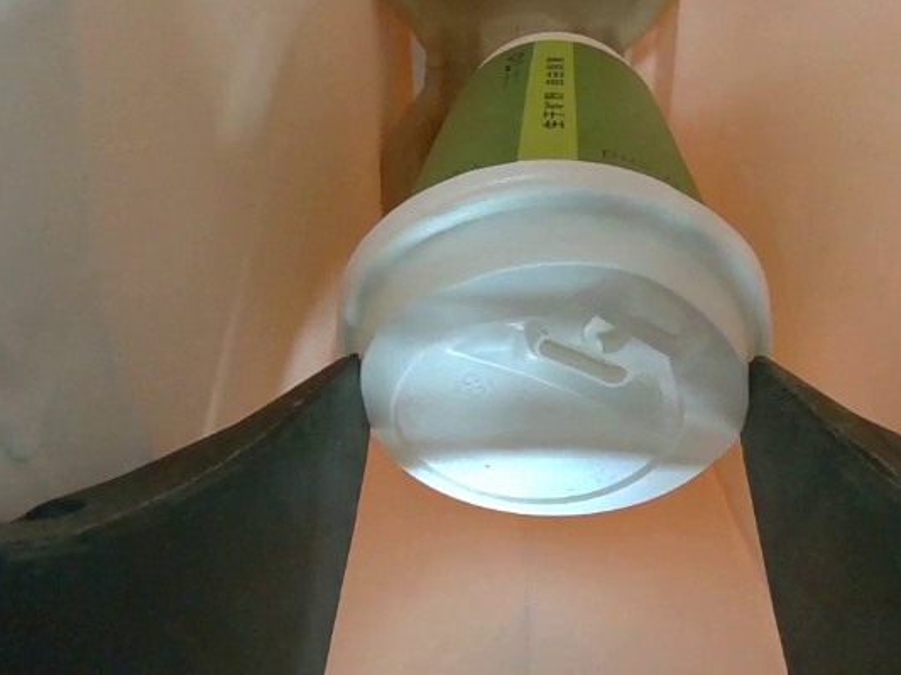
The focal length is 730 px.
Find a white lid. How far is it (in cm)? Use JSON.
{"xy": [558, 298], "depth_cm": 12.2}
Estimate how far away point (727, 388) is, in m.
0.133
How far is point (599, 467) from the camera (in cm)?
14.2
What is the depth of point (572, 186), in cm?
12.1
